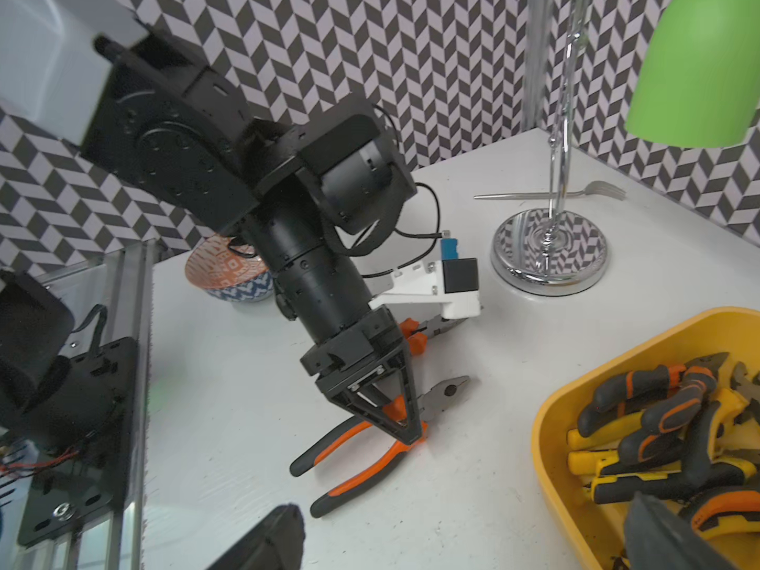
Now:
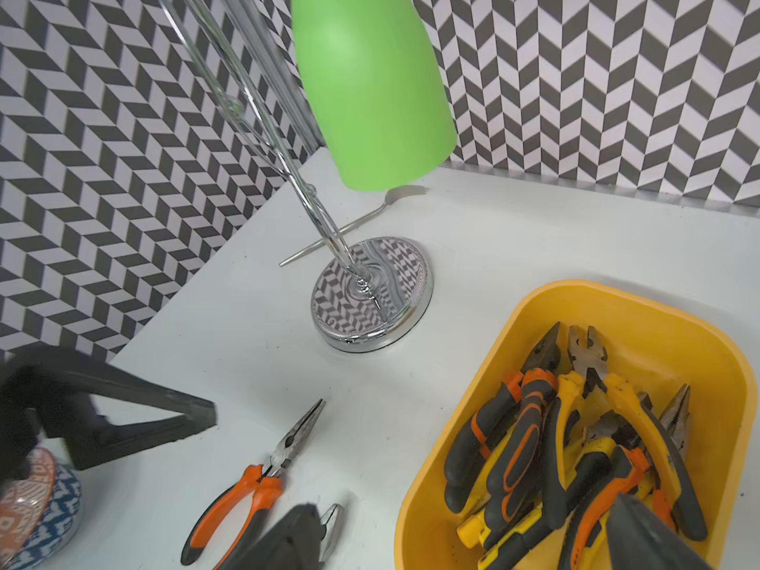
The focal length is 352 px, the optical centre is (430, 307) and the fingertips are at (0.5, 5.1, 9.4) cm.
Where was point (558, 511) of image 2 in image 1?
[700, 477]
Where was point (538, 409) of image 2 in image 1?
[700, 393]
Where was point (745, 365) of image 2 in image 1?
out of view
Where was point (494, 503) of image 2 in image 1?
[637, 437]
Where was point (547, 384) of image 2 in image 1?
[712, 383]
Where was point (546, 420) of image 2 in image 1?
[703, 407]
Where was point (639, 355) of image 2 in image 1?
out of view
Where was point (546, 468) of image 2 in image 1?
[695, 441]
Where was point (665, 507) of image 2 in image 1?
out of view
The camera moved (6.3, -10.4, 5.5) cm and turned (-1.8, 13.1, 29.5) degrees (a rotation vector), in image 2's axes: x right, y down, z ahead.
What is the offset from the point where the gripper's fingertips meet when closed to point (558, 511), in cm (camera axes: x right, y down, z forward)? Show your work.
Match in image 1: (700, 477)
Lens distortion: small
Without the rotation = (700, 477) rotated by (1.8, -13.1, -29.5) degrees = (627, 328)
Disparity in y = 328 - 511 = -183 px
Pixels from centre = 328 - 307 = 21 px
Depth = (focal length * move down - pixels from centre * move ahead) / disparity = (352 * (-10.4) - 21 * 5.5) / (-183) = (-3660.8 - 115.5) / (-183) = -3776.3 / (-183) = 20.6 cm
Right of the camera: about 7.5 cm
Down from the camera: about 11.1 cm
From the fingertips = (right, down, depth) - fingertips = (7.5, 11.1, 20.6) - (0.5, 5.1, 9.4) = (7.0, 6.0, 11.2) cm
Between the fingers? no
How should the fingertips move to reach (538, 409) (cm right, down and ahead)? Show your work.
Match in image 1: (700, 393)
Lens distortion: small
Without the rotation = (700, 393) rotated by (1.8, -13.1, -29.5) degrees = (595, 265)
Disparity in y = 265 - 409 = -144 px
Pixels from centre = 265 - 307 = -42 px
Depth = (focal length * move down - pixels from centre * move ahead) / disparity = (352 * (-10.4) - (-42) * 5.5) / (-144) = (-3660.8 - (-231)) / (-144) = -3429.8 / (-144) = 23.8 cm
Right of the camera: about 7.2 cm
Down from the camera: about 6.4 cm
From the fingertips = (right, down, depth) - fingertips = (7.2, 6.4, 23.8) - (0.5, 5.1, 9.4) = (6.7, 1.3, 14.4) cm
Between the fingers? no
